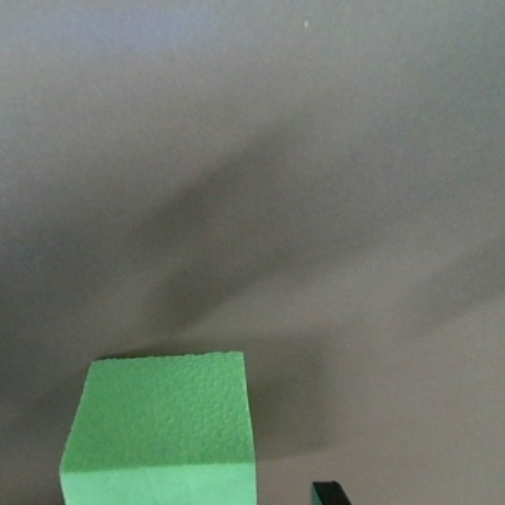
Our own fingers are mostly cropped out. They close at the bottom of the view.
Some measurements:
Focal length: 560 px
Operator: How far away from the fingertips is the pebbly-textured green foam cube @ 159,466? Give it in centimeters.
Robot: 0.7 centimeters.
